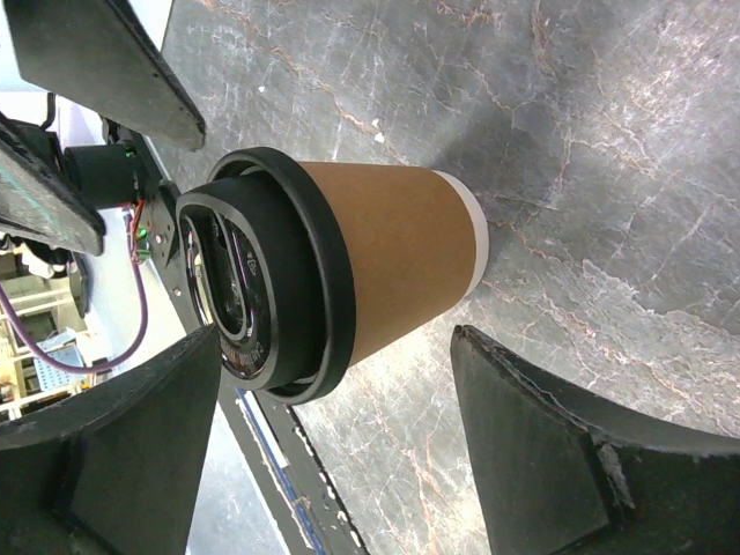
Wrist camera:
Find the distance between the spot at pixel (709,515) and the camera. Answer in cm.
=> 5.2 cm
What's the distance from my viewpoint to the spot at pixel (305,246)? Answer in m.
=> 0.140 m
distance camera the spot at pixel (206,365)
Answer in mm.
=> 128 mm
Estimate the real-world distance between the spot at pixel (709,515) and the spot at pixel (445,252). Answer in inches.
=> 5.2 in
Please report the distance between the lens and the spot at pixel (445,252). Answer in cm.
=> 18.0 cm
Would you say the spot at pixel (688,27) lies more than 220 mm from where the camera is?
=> Nope
